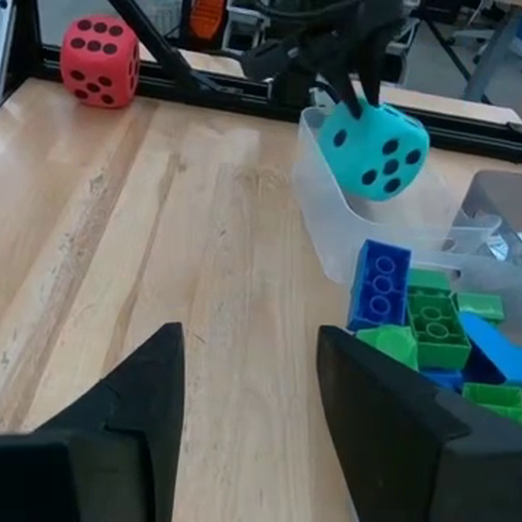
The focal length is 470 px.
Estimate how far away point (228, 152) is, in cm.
56.0
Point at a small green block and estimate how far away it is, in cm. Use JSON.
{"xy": [496, 398], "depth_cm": 27.4}
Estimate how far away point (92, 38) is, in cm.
53.6
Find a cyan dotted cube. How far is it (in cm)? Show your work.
Position in the image: (374, 147)
Edges: (323, 124), (416, 176)
Apparent span = √((416 − 323)² + (176 − 124)²) = 107 px
Physical span ≈ 10.2 cm
Depth = focal length × physical span / apparent span = 470 × 10.2 / 107 = 44.8 cm
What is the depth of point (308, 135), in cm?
46.8
